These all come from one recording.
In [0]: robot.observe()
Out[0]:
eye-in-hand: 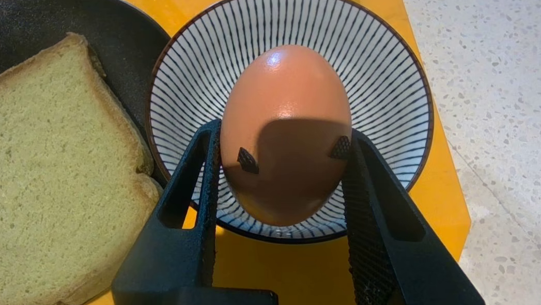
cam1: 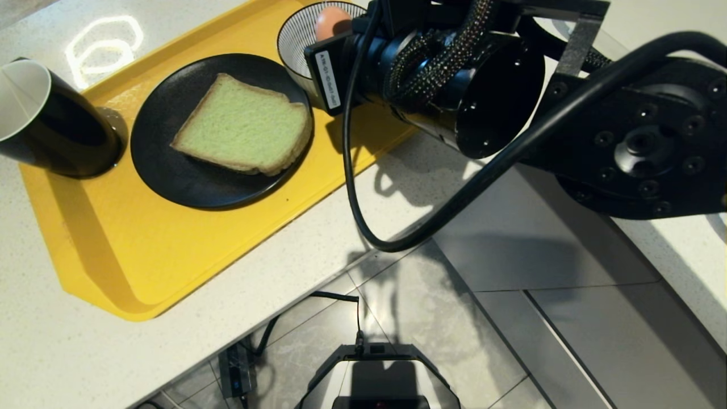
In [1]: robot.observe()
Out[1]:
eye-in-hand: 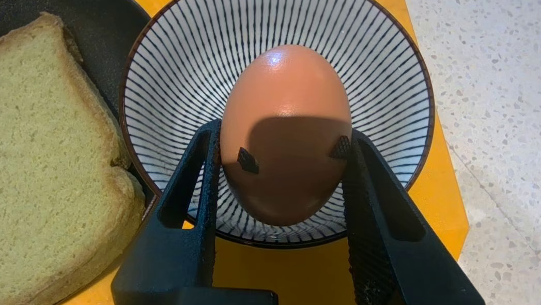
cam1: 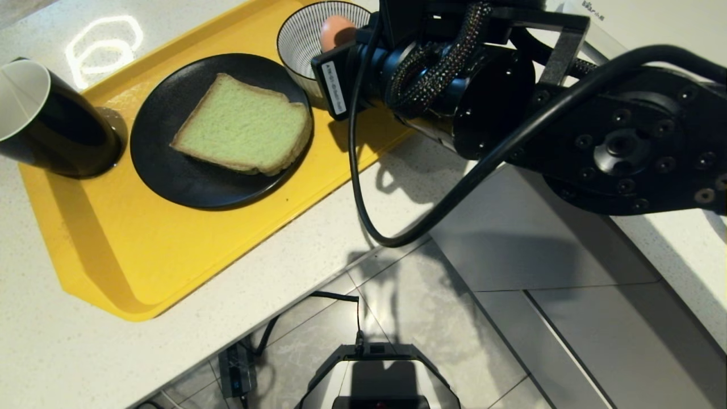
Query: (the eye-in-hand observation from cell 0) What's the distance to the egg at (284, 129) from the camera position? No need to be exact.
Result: 96 millimeters
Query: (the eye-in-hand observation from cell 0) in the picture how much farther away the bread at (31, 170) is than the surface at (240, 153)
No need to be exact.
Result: 58 millimeters
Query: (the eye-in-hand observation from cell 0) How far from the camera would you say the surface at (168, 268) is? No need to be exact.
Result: 70 millimeters
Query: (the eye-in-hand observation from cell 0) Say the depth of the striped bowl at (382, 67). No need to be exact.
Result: 158 millimeters
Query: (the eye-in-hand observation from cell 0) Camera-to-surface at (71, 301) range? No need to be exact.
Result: 141 millimeters
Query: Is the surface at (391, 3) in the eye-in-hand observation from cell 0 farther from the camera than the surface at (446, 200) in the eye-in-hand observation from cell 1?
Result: yes
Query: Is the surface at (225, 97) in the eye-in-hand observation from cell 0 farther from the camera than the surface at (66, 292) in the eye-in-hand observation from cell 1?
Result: yes
